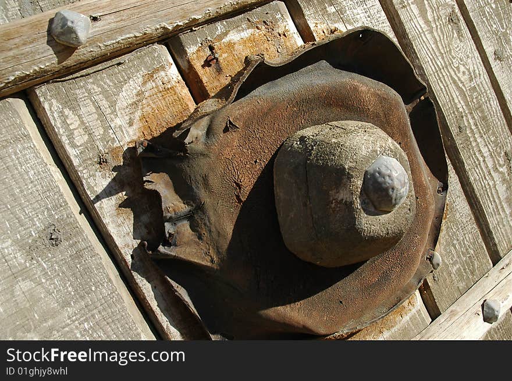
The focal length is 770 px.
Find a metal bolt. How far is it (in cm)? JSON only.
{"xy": [386, 183], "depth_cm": 81.6}
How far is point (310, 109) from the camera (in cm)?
91.2
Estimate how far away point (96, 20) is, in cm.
85.6
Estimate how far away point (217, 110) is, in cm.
86.0
